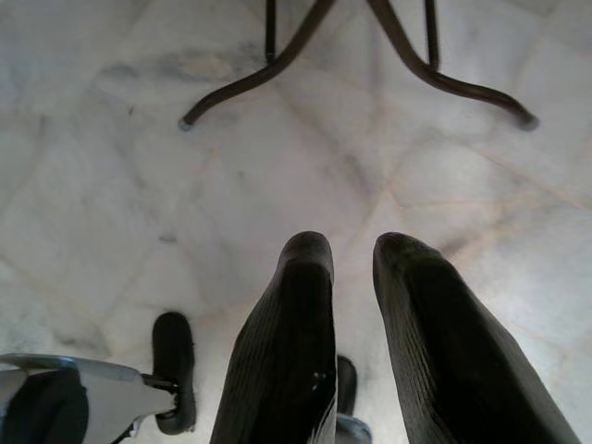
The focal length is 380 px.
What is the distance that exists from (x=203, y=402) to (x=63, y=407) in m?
0.336

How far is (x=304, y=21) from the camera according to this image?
472 mm

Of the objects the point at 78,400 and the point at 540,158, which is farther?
the point at 540,158

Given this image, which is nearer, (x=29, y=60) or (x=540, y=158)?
(x=540, y=158)

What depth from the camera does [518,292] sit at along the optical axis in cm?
63.0

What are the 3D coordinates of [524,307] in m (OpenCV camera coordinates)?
(0.383, 0.146, 0.626)

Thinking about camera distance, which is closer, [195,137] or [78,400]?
[78,400]

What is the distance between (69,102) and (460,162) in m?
0.822

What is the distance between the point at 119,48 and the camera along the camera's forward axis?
2.752 ft

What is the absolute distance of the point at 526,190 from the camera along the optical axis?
2.153 feet

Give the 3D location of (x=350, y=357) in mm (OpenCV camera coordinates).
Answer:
(91, 229, 626)

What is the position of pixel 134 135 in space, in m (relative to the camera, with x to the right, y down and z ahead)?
(-0.329, -0.173, 0.764)

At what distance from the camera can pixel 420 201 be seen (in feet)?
2.185

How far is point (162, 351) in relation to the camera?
634 millimetres

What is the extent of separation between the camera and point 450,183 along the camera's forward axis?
66.7 centimetres

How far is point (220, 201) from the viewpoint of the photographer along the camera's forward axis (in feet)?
2.297

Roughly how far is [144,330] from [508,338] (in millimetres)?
699

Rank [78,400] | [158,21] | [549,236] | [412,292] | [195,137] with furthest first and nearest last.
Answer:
[158,21] > [195,137] > [549,236] > [78,400] > [412,292]

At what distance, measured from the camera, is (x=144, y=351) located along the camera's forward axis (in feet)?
2.179

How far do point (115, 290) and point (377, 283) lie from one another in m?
0.696

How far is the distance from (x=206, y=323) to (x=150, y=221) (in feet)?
0.717

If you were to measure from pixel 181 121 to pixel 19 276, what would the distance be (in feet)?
1.395

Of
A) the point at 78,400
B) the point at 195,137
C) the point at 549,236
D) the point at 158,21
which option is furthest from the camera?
the point at 158,21
